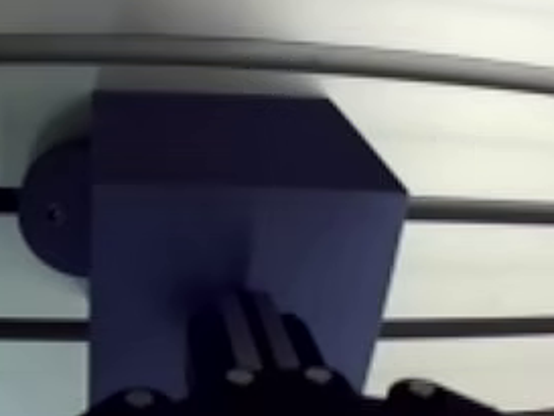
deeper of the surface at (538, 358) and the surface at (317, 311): The surface at (538, 358).
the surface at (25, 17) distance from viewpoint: 21.3 cm.
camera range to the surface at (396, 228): 18.7 cm.
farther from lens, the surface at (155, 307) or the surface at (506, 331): The surface at (506, 331).
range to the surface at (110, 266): 17.6 cm.
